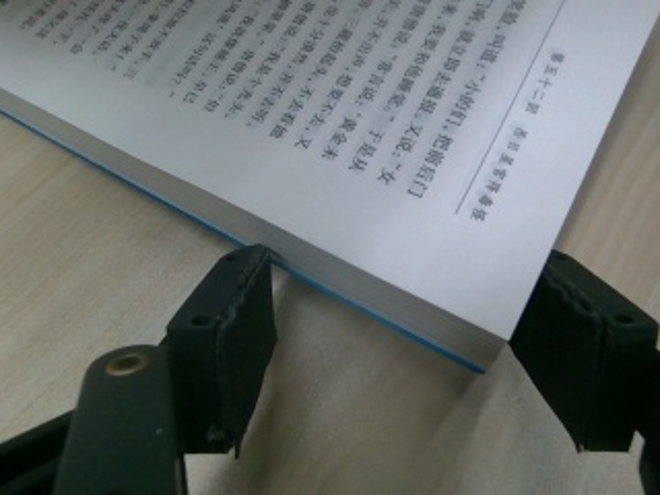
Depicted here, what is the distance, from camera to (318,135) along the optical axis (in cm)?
10.0

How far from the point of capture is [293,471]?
10.5cm

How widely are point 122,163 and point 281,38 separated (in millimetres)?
52

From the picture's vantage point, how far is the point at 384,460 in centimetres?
10.6

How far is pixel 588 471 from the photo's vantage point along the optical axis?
0.339 feet

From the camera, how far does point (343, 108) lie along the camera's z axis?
10.3 centimetres

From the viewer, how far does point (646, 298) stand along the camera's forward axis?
122mm

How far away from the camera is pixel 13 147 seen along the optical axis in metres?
0.135

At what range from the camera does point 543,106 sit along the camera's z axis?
9.8cm

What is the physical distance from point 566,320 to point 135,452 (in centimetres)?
6.9

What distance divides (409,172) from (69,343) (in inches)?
3.70

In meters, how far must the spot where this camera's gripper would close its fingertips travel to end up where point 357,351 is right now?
0.021

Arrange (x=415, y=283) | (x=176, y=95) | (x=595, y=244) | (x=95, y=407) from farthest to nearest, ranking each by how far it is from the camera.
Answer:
(x=595, y=244)
(x=176, y=95)
(x=415, y=283)
(x=95, y=407)

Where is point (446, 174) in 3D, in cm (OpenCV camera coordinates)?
(2.5, -1.5, 9.4)

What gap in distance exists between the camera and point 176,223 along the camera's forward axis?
0.394ft

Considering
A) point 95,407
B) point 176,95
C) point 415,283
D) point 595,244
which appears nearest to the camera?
point 95,407

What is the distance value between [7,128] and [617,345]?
165 millimetres

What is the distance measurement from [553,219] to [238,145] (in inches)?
2.69

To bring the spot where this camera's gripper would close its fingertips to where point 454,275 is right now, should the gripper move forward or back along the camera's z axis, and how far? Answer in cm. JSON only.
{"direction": "back", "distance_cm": 2.7}

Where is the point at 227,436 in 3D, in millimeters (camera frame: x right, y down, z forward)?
(-16, 30, 71)

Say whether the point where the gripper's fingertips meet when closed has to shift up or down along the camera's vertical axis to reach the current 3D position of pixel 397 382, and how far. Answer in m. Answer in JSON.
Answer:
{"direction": "down", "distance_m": 0.027}

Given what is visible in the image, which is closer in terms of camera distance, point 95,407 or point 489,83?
point 95,407

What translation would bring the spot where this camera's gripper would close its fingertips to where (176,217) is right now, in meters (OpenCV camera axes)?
(-0.055, -0.015, 0.007)

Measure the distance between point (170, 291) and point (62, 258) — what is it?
0.100 ft

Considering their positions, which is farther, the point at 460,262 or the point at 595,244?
the point at 595,244

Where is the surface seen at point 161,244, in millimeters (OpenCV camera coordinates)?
(-46, -1, 125)
